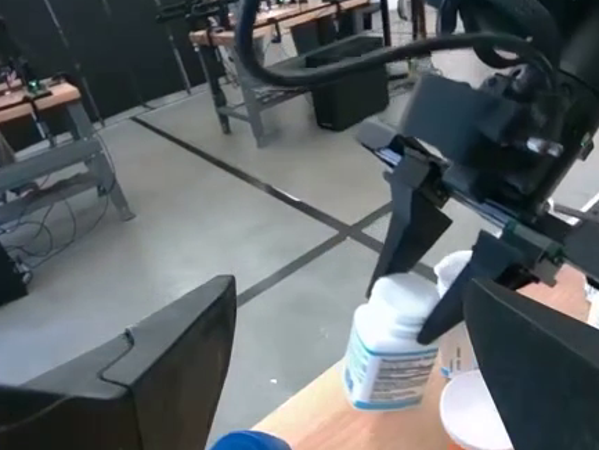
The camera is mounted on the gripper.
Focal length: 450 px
Suppose you drive the end effector forward by 30 cm. Would you still come up short of the white bottle located at (x=401, y=312)?
1: Yes
2: No
=> 2
displacement to the blue cap located at (x=251, y=443), fingertip origin, gripper axes
1: left: 4.1 cm, up: 10.6 cm, forward: 5.6 cm
2: left: 4.1 cm, down: 10.6 cm, forward: 5.6 cm
3: right: 4.1 cm, down: 10.6 cm, forward: 5.6 cm
4: right: 4.1 cm, up: 10.6 cm, forward: 5.6 cm
=> 2
What side-to-side motion aligns the claw with the white bottle located at (x=401, y=312)?
1: right: 3.7 cm
2: left: 3.7 cm
=> 1
